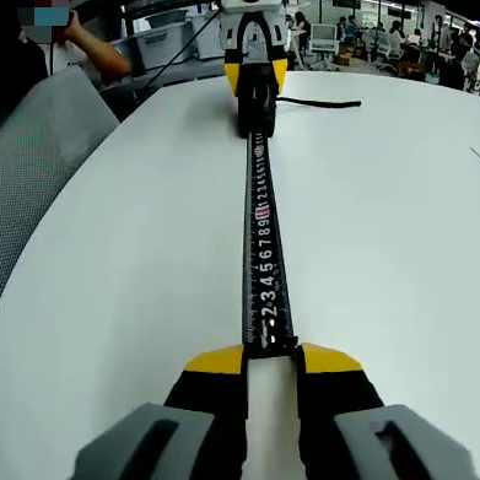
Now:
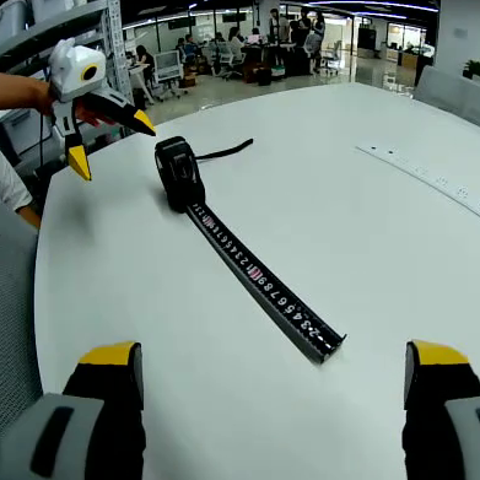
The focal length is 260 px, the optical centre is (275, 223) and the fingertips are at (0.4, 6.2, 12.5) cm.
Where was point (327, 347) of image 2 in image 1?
[268, 339]
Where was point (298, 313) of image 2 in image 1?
[271, 278]
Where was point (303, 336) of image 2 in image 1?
[251, 308]
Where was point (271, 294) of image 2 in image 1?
[261, 240]
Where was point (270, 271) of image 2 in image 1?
[277, 215]
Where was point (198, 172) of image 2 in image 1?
[273, 100]
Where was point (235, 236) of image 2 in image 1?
[270, 171]
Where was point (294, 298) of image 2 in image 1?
[278, 258]
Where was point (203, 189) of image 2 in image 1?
[272, 121]
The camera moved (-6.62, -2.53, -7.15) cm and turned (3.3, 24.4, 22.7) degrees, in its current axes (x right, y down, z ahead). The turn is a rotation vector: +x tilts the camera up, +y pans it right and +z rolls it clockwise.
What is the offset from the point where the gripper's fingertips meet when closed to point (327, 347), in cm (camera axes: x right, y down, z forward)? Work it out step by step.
Match in image 1: (268, 339)
Lens distortion: significant, but it mostly cancels in the depth
With the camera's turn undone = (268, 339) rotated by (-3.3, -24.4, -22.7) degrees = (206, 382)
Shift in x = 206 − 327 = -121 px
Pixels from centre = 206 − 275 = -69 px
Depth = (focal length × move right − pixels from centre × move ahead) ÷ shift = (260 × (-6.62) − (-69) × (-7.15)) ÷ (-121) = (-1721.2 − 493.35) ÷ (-121) = -2214.55 ÷ (-121) = 18.3 cm
Right of the camera ≈ 4.0 cm
Down from the camera ≈ 9.7 cm
Offset = (right, down, depth) − fingertips = (4.0, 9.7, 18.3) − (0.4, 6.2, 12.5) = (3.6, 3.5, 5.8) cm
Would closing now pinch that exact spot? no
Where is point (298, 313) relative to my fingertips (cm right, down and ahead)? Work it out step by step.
Match in image 1: (271, 278)
Lens distortion: small
With the camera's turn undone = (271, 278) rotated by (-3.3, -24.4, -22.7) degrees = (183, 319)
Shift in x = 183 − 298 = -115 px
Pixels from centre = 183 − 275 = -92 px
Depth = (focal length × move right − pixels from centre × move ahead) ÷ shift = (260 × (-6.62) − (-92) × (-7.15)) ÷ (-115) = (-1721.2 − 657.8) ÷ (-115) = -2379 ÷ (-115) = 20.7 cm
Right of the camera ≈ 1.9 cm
Down from the camera ≈ 7.5 cm
Offset = (right, down, depth) − fingertips = (1.9, 7.5, 20.7) − (0.4, 6.2, 12.5) = (1.5, 1.3, 8.2) cm
Would closing now pinch that exact spot? no
